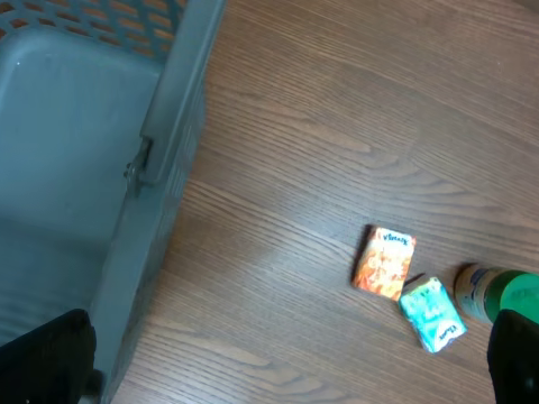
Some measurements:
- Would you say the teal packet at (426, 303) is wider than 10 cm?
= No.
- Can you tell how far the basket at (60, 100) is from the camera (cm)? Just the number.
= 39.5
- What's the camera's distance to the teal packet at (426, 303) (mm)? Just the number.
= 413
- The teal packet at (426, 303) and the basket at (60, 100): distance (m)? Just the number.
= 0.465
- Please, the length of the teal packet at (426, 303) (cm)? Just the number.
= 8.0
